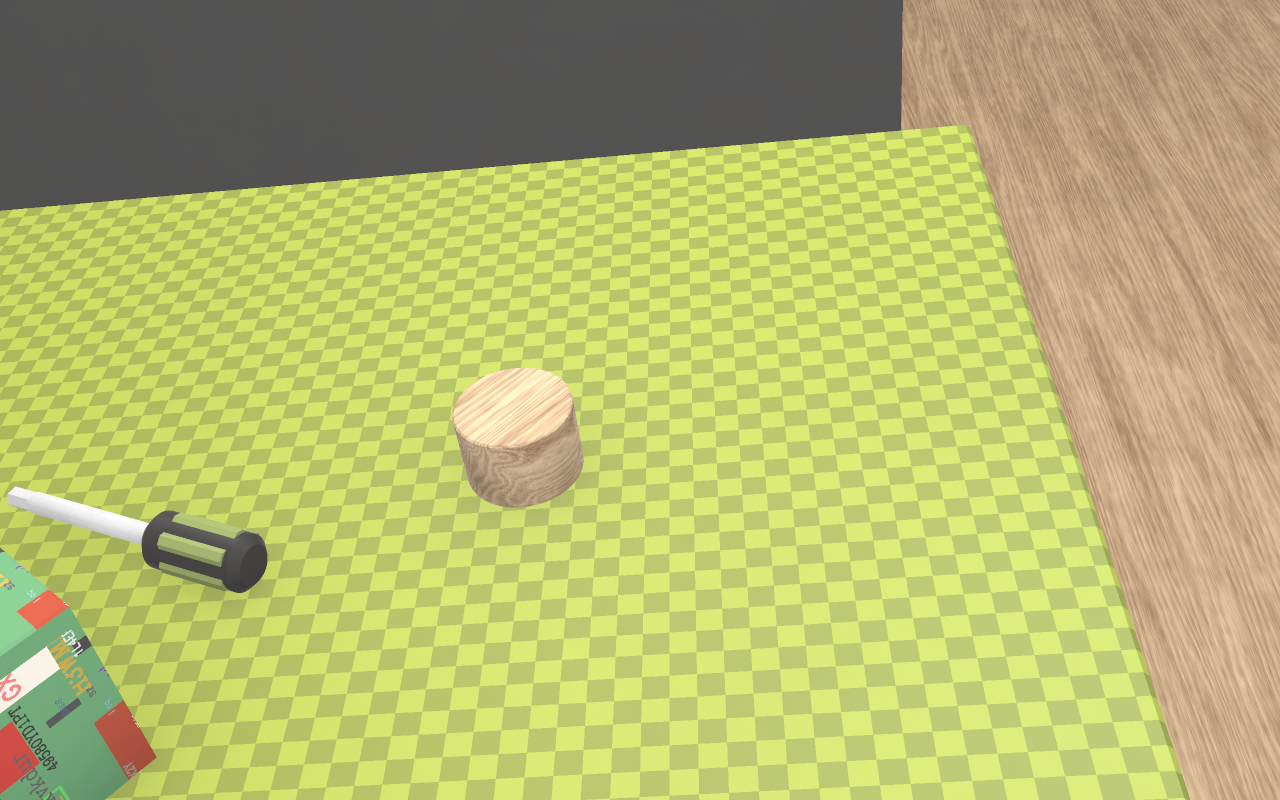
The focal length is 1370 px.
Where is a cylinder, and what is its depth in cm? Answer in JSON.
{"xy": [518, 437], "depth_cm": 45.1}
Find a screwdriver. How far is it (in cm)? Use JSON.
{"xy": [167, 540], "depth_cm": 44.6}
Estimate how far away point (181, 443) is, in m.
0.514
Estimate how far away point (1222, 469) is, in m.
1.580
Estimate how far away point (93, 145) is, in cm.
99.3
